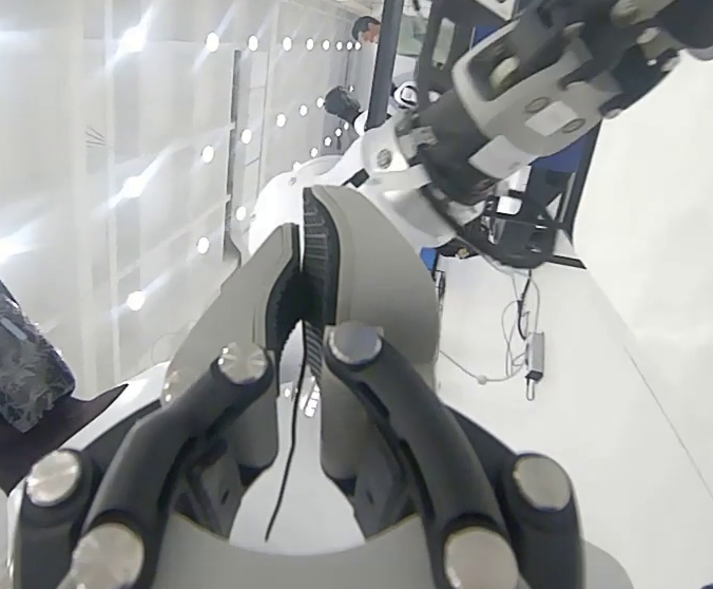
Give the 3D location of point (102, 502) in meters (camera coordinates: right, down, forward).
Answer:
(-0.034, 0.029, 0.068)

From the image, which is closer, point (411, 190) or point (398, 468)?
point (398, 468)

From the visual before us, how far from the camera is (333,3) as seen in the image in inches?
240.65

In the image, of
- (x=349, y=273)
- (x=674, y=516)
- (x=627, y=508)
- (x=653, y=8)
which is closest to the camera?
(x=349, y=273)

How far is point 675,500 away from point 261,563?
1.779 metres

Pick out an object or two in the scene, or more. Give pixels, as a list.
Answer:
- thin black strip [278, 497]

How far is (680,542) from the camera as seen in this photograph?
4.834 ft

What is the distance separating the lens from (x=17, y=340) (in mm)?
572

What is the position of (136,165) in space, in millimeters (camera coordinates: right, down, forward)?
(-2188, -1307, 4848)

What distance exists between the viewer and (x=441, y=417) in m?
0.081

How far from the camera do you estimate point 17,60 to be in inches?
130.91

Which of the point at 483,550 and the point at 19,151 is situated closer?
the point at 483,550

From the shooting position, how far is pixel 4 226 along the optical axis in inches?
144.64

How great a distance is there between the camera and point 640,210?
2.125ft

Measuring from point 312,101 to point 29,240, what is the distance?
412.1 centimetres

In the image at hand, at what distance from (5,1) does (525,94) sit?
14.248 ft

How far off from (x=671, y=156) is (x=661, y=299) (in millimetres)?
161

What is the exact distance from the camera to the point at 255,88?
6.108m
